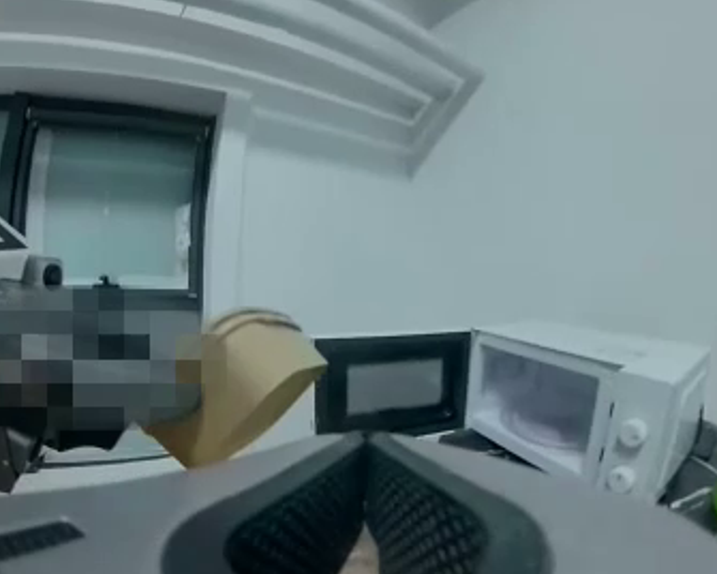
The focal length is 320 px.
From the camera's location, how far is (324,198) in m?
1.51

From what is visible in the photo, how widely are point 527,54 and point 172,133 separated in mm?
1660

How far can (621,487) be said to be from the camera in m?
0.34

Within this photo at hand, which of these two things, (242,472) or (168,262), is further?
(168,262)

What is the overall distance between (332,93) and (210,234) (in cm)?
92.9

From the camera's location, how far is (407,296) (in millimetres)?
1811

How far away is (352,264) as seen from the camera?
5.338 ft

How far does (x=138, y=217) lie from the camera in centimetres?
131.7

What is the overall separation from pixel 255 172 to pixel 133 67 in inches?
26.77

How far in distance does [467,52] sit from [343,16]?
655 millimetres

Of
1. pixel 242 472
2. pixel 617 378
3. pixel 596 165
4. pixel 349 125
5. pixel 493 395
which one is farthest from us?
pixel 349 125

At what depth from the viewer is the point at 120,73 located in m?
0.97

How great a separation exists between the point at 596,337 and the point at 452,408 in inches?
13.71

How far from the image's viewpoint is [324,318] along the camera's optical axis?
61.99 inches

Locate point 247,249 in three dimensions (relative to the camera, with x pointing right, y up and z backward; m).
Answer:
(-0.481, 0.159, -1.348)

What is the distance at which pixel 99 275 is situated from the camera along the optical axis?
1.25 meters

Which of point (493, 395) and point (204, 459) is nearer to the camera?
point (204, 459)

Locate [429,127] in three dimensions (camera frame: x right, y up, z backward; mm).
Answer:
(386, 878, -1630)

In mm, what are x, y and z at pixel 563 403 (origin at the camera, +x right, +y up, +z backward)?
(504, -294, -691)

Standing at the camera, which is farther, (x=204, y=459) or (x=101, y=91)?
(x=101, y=91)

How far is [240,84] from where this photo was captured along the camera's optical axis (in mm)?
1223

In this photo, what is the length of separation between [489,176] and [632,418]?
1.22 meters

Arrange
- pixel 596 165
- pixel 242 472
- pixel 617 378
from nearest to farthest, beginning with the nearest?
pixel 242 472
pixel 617 378
pixel 596 165
